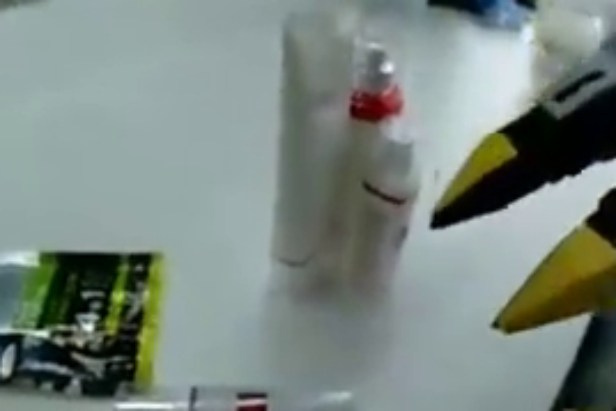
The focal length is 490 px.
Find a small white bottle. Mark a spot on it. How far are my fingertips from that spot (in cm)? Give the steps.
Where the fingertips would meet: pixel (251, 406), depth ≈ 12.4 cm
Small white bottle: pixel (389, 182), depth ≈ 27.1 cm
Ahead = object depth − fingertip depth = 27.1 − 12.4 = 14.7 cm
Right of the fingertips ≈ 7.6 cm
Down from the fingertips ≈ -7.1 cm
Distance = √(ahead² + right² + down²) = √(14.7² + 7.6² + (-7.1)²) = 18.0 cm
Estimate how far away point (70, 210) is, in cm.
38.4
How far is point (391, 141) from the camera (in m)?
0.262
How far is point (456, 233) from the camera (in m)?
0.381
